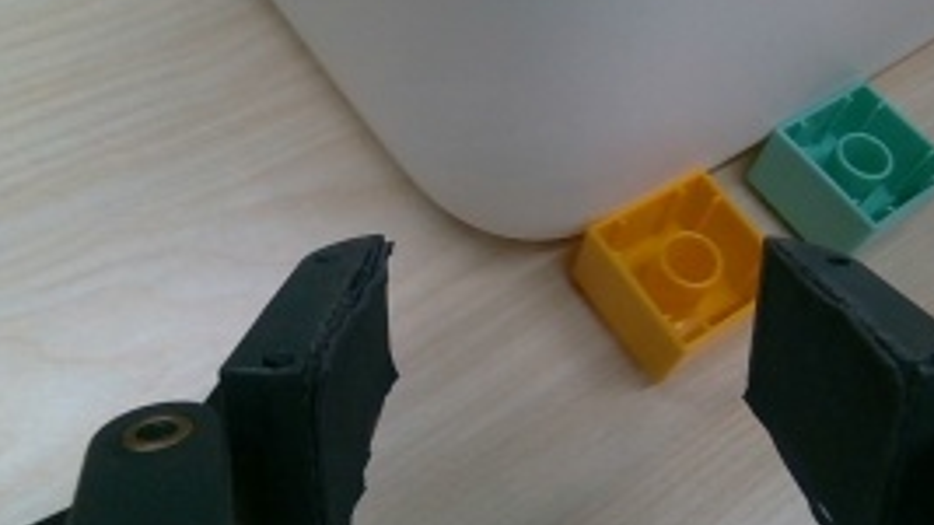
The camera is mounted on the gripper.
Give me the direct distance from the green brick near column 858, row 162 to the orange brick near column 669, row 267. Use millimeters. I get 58 mm.
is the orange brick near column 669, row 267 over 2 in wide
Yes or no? No.
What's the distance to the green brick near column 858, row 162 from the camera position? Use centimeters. 18 cm, roughly.
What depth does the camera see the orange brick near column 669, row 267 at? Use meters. Its depth is about 0.16 m.
